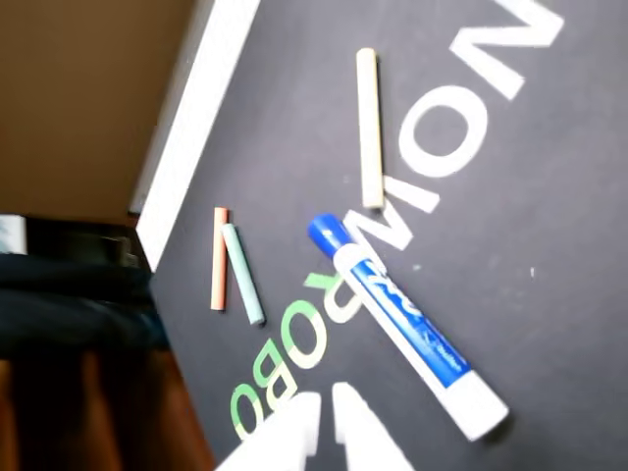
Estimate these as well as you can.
Of the surface at column 144, row 53 and the surface at column 543, row 200, which is a longer way from the camera?
=> the surface at column 144, row 53
Tell me how far it is between the marker located at column 406, row 319 and the surface at column 503, row 159. Report lengths in inches.
=> 3.0 in
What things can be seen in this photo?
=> There is a blue and white marker, a pale yellow stick, an orange stick and a green stick, with white gripper fingertips at the bottom edge.
Depth estimate for the marker located at column 406, row 319, please. Report lengths in inches.
=> 5.7 in
How far is the surface at column 250, row 158 located from the surface at column 543, row 200 in inches?
=> 7.5 in
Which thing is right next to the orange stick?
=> The green stick is right next to the orange stick.
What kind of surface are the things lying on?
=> A dark grey surface with large printed letters
